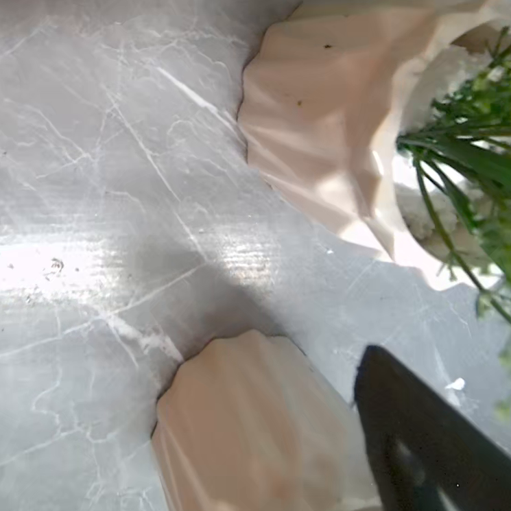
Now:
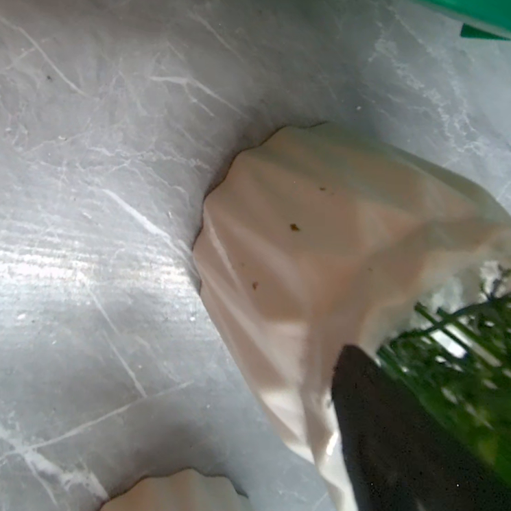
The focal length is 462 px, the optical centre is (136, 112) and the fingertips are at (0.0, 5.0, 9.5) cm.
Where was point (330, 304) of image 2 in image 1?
[366, 84]
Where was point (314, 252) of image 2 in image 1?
[347, 55]
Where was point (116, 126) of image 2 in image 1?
[162, 10]
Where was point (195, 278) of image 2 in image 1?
[241, 144]
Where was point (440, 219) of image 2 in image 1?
[446, 5]
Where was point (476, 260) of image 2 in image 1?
[479, 17]
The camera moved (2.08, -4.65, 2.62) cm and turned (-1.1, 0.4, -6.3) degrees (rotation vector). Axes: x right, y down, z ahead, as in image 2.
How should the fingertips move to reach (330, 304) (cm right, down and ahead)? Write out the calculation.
Match in image 1: (366, 84)
Lens distortion: small
Without the rotation = (366, 84) rotated by (1.1, -0.4, 6.3) degrees = (364, 100)
Disparity in y = 100 - 304 = -204 px
Pixels from centre = 100 - 112 = -12 px
Depth = (focal length × move down - pixels from centre × move ahead) / disparity = (462 × (-4.65) - (-12) × 2.62) / (-204) = (-2148.3 - (-31.44)) / (-204) = -2116.86 / (-204) = 10.4 cm
Right of the camera ≈ 4.4 cm
Down from the camera ≈ 4.0 cm
Offset = (right, down, depth) - fingertips = (4.4, 4.0, 10.4) - (0.0, 5.0, 9.5) = (4.4, -1.0, 0.9) cm
Between the fingers? maybe
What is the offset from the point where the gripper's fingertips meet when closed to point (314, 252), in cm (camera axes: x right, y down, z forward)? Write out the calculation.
Match in image 1: (347, 55)
Lens distortion: small
Without the rotation = (347, 55) rotated by (1.1, -0.4, 6.3) degrees = (349, 70)
Disparity in y = 70 - 252 = -182 px
Pixels from centre = 70 - 112 = -42 px
Depth = (focal length × move down - pixels from centre × move ahead) / disparity = (462 × (-4.65) - (-42) × 2.62) / (-182) = (-2148.3 - (-110.04)) / (-182) = -2038.26 / (-182) = 11.2 cm
Right of the camera ≈ 4.3 cm
Down from the camera ≈ 3.2 cm
Offset = (right, down, depth) - fingertips = (4.3, 3.2, 11.2) - (0.0, 5.0, 9.5) = (4.3, -1.8, 1.7) cm
Between the fingers? no
